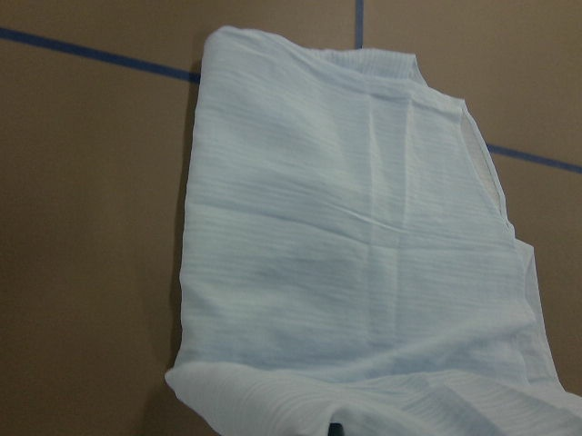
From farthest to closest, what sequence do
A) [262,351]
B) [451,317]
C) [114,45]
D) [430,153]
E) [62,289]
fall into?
[430,153], [451,317], [114,45], [262,351], [62,289]

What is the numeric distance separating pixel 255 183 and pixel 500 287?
11.01 inches

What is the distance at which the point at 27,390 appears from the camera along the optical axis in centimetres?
30.5

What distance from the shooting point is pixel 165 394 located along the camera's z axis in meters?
0.330

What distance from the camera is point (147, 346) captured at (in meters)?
0.334

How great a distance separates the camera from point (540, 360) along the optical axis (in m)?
0.439

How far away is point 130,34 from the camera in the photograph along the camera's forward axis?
39.0cm

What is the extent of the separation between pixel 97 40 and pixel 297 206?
0.234 meters

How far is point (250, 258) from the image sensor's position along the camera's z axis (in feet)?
1.220

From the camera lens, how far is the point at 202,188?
37.0 cm

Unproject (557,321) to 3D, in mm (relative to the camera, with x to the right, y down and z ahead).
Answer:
(290, 110, 458)

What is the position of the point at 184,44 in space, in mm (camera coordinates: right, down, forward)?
(-102, -169, 404)

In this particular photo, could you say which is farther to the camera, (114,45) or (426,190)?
(426,190)

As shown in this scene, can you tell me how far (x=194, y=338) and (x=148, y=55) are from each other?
258mm

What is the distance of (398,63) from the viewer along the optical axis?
1.539 feet

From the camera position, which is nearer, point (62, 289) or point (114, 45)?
point (62, 289)

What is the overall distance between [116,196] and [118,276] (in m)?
0.067

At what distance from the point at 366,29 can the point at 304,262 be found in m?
0.276

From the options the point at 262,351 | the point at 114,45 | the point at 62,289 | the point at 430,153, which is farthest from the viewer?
the point at 430,153

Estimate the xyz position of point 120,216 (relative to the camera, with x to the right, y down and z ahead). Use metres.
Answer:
(-0.142, -0.003, 0.351)

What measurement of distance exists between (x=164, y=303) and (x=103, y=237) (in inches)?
2.87

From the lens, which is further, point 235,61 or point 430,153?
point 430,153

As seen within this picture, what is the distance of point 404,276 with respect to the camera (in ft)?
1.357
